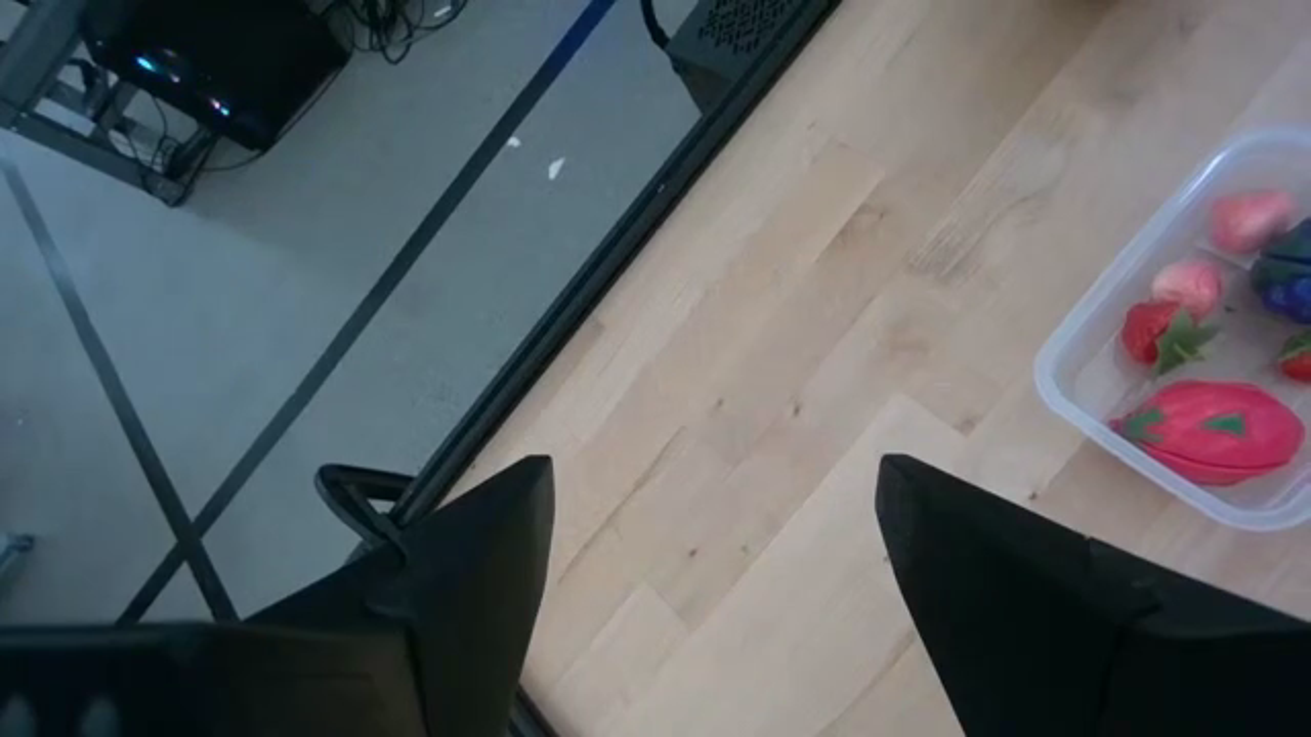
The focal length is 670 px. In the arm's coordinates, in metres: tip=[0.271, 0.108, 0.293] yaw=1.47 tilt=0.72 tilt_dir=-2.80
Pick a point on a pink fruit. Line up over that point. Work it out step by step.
Pink fruit: at (1185, 285)
Spot straight below the gripper: (866, 548)
Gap right in the picture ~ 0.167 m
Gap up in the picture ~ 0.124 m
Picture right, in the arm's axes = (cos(yaw), sin(yaw)) = (cos(1.47), sin(1.47)) = (0.101, 0.995)
Picture up, in the arm's axes = (-sin(yaw), cos(yaw)) = (-0.995, 0.101)
Move = gap right * picture right + gap up * picture up = 0.167 * (0.101, 0.995) + 0.124 * (-0.995, 0.101) = (-0.107, 0.179) m
New position = tip + move = (0.271, 0.108) + (-0.107, 0.179) = (0.164, 0.287) m
Length of the move = sqrt((-0.107)**2 + 0.179**2) = 0.209 m
Lined up to begin with (within 0.02 m)? 0.209 >= 0.02, so no
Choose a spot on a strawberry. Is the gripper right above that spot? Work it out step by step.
Strawberry: at (1162, 334)
Spot straight below the gripper: (866, 548)
Gap right in the picture ~ 0.153 m
Gap up in the picture ~ 0.099 m
Picture right, in the arm's axes = (cos(yaw), sin(yaw)) = (cos(1.47), sin(1.47)) = (0.101, 0.995)
Picture up, in the arm's axes = (-sin(yaw), cos(yaw)) = (-0.995, 0.101)
Move = gap right * picture right + gap up * picture up = 0.153 * (0.101, 0.995) + 0.099 * (-0.995, 0.101) = (-0.083, 0.162) m
New position = tip + move = (0.271, 0.108) + (-0.083, 0.162) = (0.188, 0.270) m
Length of the move = sqrt((-0.083)**2 + 0.162**2) = 0.182 m
Lined up (within 0.02 m)? 0.182 >= 0.02, so no
